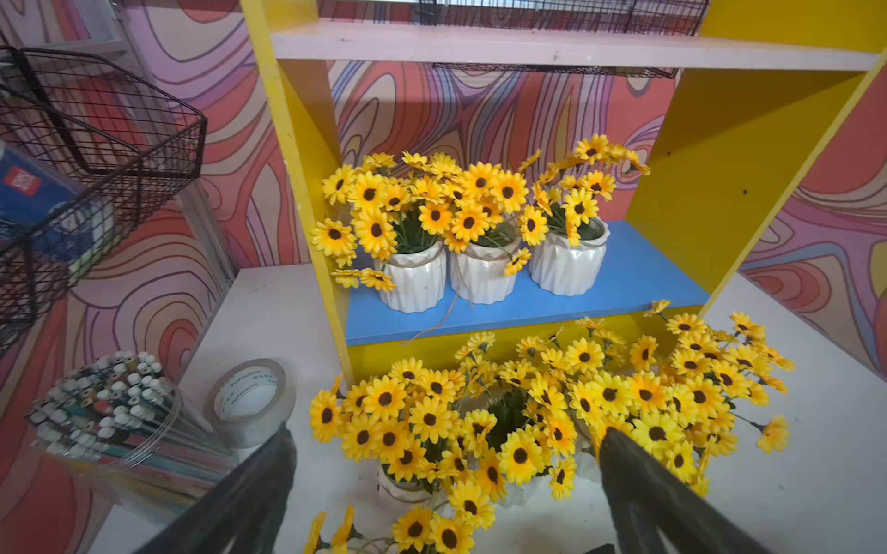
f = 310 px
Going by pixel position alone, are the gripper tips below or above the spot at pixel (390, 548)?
above
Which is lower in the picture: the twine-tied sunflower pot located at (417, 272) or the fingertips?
the fingertips
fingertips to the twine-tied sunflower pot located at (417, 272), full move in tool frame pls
left by 3.2 cm, then down by 6.9 cm, then forward by 25.0 cm
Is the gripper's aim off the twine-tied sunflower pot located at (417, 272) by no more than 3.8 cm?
no
